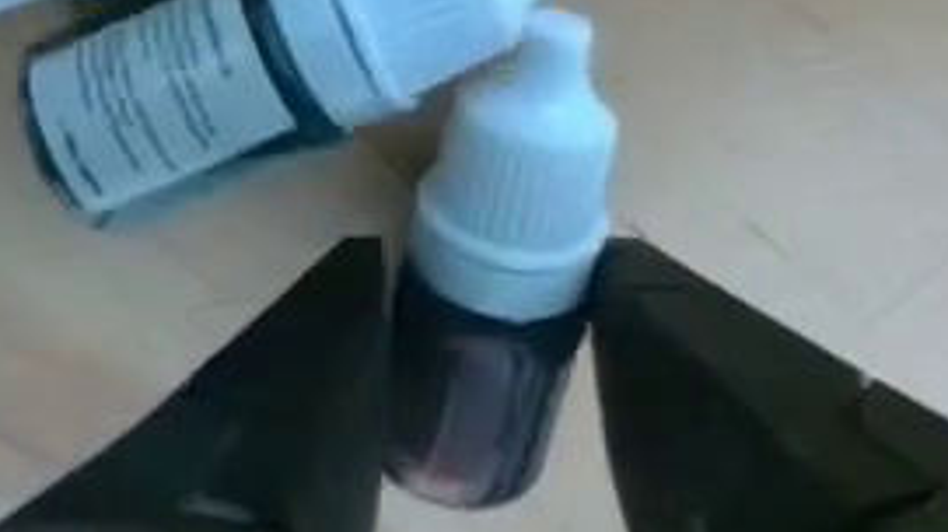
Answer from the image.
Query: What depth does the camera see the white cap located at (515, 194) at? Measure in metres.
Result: approx. 0.097 metres
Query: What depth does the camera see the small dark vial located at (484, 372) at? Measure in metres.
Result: approx. 0.103 metres
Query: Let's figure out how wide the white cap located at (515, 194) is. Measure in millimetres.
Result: approx. 15 millimetres
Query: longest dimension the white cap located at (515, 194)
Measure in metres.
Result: approx. 0.027 metres
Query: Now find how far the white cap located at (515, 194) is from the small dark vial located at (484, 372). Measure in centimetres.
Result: approx. 1.8 centimetres
